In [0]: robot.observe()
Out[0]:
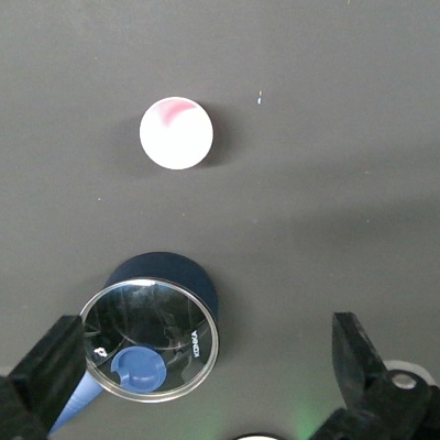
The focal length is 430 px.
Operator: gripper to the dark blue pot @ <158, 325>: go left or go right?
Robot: Left
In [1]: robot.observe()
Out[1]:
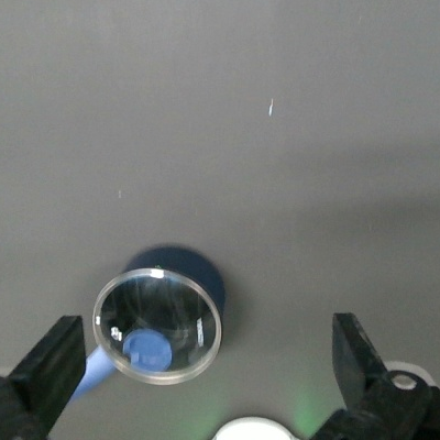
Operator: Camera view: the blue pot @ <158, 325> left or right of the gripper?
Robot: Left
